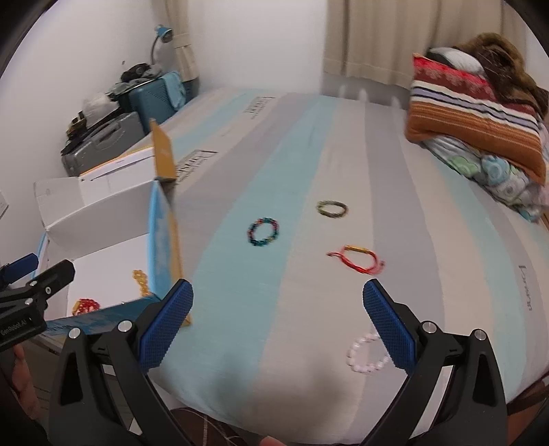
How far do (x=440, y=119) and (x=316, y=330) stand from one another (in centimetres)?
82.4

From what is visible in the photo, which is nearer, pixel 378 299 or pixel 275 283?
pixel 378 299

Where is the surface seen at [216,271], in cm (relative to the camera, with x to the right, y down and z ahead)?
(-10.8, 8.1, 34.1)

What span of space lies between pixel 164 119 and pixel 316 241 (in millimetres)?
1143

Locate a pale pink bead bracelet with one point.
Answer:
(365, 353)

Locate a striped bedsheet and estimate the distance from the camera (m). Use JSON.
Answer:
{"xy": [275, 171], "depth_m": 0.549}

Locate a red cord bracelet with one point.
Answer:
(357, 262)

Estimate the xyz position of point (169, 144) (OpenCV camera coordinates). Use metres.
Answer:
(-0.301, -0.216, 0.488)

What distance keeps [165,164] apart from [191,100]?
37.10 inches

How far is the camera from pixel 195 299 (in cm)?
30.7

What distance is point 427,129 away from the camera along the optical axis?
2.083 ft

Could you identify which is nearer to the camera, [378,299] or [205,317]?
[378,299]

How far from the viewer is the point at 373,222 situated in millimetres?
415

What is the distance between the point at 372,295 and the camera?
3.92 inches

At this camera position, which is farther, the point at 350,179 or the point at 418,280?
the point at 350,179

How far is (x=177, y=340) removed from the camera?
26.0 cm

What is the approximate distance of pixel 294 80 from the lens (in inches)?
40.06

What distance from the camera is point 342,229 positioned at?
400 mm

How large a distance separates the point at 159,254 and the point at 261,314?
0.170 m

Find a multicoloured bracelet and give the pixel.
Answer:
(263, 231)

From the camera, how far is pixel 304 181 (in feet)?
1.698

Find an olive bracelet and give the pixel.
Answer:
(331, 208)
